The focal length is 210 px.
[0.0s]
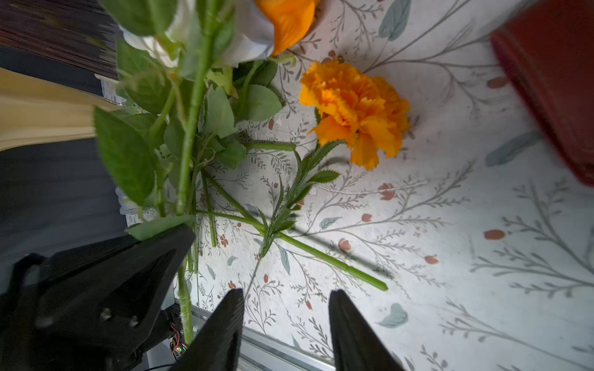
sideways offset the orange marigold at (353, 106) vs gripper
right: 36mm
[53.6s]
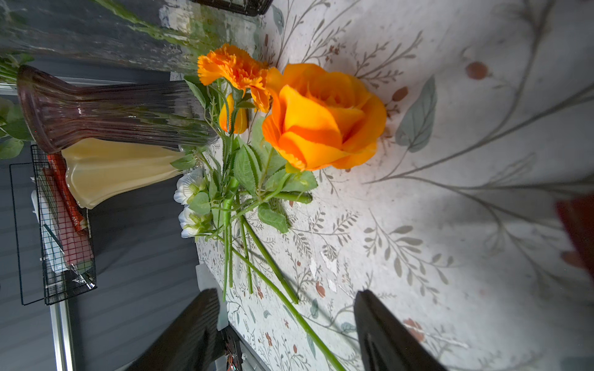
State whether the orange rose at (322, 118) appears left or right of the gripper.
right
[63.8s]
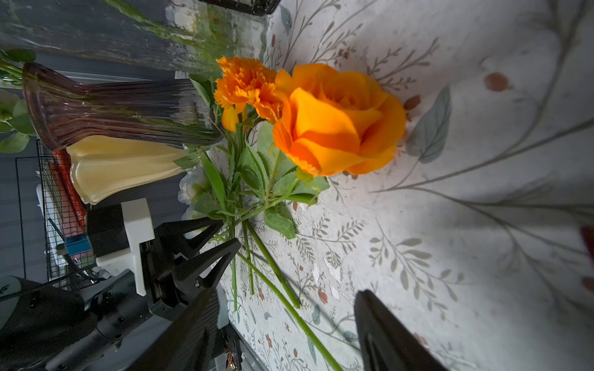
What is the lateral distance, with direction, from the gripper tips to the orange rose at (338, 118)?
right: 21mm
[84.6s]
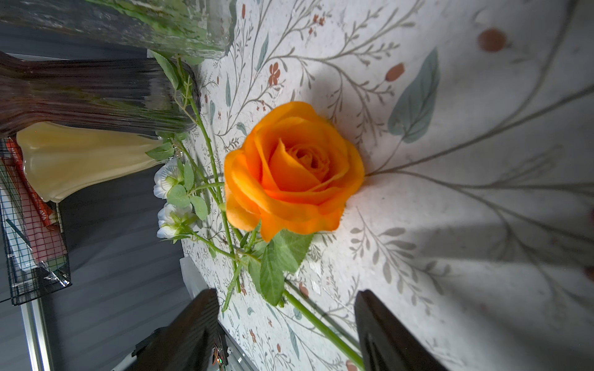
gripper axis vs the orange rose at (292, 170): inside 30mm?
no
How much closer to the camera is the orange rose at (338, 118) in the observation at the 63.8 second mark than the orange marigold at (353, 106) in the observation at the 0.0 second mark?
28mm
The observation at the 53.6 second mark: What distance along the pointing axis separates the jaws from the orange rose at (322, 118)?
36mm
